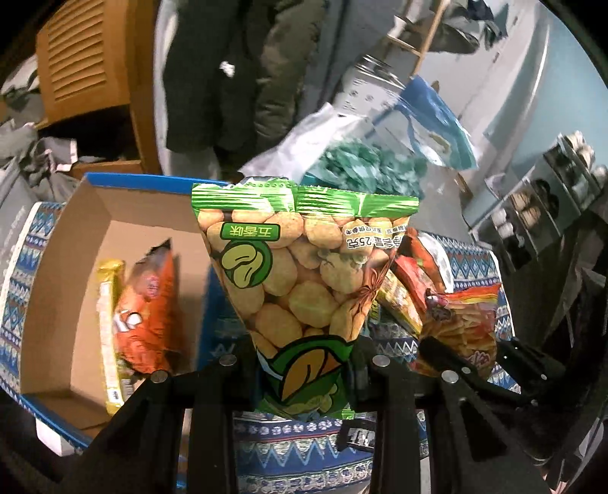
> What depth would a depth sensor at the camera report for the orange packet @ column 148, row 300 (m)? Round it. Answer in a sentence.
The orange packet @ column 148, row 300 appears at a camera distance of 0.20 m.
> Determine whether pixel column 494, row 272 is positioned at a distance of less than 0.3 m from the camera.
no
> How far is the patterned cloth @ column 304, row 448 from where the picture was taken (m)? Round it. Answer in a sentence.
The estimated depth of the patterned cloth @ column 304, row 448 from the camera is 0.20 m.
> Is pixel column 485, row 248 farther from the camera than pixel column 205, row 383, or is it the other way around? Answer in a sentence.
Comparing how far pixel column 485, row 248 and pixel column 205, row 383 are from the camera, the farther is pixel column 485, row 248.
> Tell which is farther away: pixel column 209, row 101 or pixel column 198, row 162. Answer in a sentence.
In terms of distance to the camera, between pixel column 209, row 101 and pixel column 198, row 162 the larger belongs to pixel column 198, row 162.
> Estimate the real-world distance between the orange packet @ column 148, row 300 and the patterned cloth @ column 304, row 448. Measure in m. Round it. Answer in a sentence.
The real-world distance between the orange packet @ column 148, row 300 and the patterned cloth @ column 304, row 448 is approximately 0.24 m.
